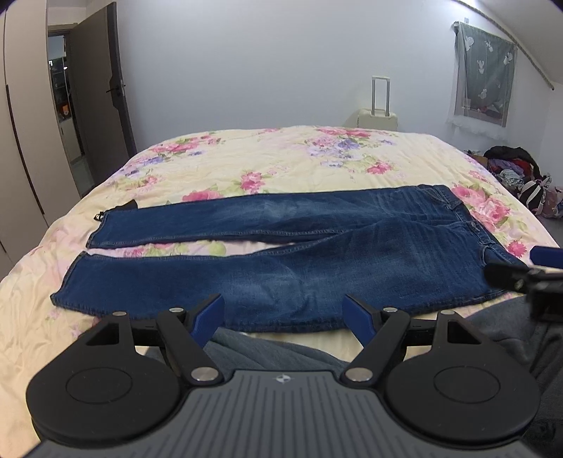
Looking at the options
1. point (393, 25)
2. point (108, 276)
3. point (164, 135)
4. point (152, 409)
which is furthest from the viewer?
point (164, 135)

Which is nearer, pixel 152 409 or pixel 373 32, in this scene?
pixel 152 409

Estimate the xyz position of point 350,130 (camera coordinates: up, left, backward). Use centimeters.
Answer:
(52.2, -32.7, -119.3)

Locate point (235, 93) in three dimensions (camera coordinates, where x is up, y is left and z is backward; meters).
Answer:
(1.162, 0.395, -1.900)

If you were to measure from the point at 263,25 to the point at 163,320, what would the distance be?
7.283 ft

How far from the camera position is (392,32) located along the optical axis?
4.877ft

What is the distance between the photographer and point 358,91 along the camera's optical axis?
1.835m

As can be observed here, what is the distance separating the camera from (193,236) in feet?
1.821

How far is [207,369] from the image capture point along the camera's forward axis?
6.2 cm

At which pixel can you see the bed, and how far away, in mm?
(282, 166), 851 mm

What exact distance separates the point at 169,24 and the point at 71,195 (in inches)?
61.65

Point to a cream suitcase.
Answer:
(378, 118)

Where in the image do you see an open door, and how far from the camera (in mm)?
[95,106], 1719 mm

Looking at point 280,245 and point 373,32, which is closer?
point 280,245

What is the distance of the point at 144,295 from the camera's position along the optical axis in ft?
1.361

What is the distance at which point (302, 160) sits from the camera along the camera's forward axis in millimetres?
885

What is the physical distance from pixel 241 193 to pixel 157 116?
1896mm

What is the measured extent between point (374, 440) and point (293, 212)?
583mm

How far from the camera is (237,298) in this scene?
410 millimetres

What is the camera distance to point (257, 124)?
2.052 meters
